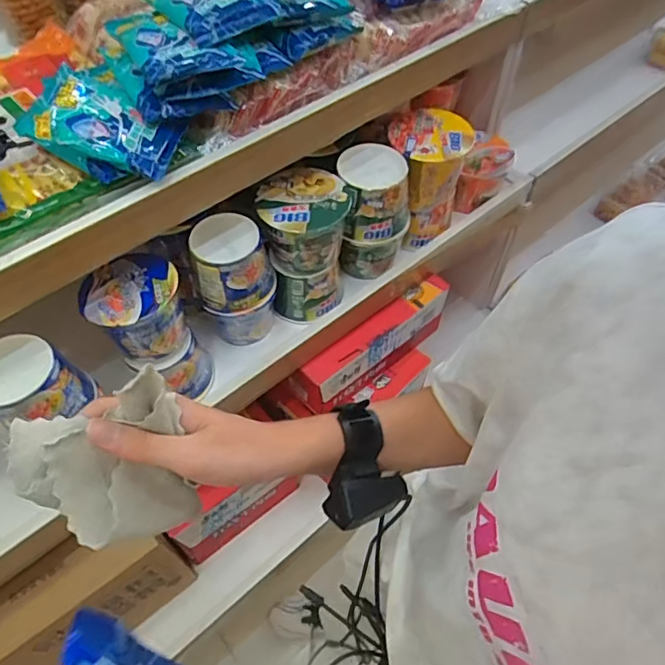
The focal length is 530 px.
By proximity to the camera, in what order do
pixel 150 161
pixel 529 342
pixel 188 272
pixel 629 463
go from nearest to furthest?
pixel 629 463 < pixel 529 342 < pixel 150 161 < pixel 188 272

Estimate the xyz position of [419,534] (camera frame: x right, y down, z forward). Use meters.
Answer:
(0.086, 0.200, 0.522)

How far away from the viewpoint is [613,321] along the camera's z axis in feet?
0.785

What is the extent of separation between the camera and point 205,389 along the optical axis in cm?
84.2

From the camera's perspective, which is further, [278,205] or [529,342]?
[278,205]

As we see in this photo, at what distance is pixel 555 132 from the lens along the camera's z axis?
1.396m

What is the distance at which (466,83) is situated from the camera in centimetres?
102.2

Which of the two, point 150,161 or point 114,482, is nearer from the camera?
point 114,482

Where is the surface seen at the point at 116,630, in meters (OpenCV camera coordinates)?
(-0.150, 0.207, 0.367)

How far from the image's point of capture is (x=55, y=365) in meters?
0.667

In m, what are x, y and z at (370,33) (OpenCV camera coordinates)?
(0.058, -0.457, 0.808)

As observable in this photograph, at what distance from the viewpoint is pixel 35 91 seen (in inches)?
30.22

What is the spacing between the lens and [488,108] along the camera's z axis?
44.86 inches

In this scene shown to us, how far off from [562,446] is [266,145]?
59.8 cm

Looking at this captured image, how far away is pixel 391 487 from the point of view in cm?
43.6

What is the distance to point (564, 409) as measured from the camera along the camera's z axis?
263 millimetres

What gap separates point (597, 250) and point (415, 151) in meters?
0.671

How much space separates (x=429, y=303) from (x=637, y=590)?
817 mm

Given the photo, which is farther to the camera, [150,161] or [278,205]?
[278,205]

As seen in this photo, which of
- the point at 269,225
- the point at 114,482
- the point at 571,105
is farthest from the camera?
the point at 571,105

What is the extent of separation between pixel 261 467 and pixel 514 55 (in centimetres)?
94.9

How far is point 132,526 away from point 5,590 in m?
0.630

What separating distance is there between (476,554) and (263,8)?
0.707 meters
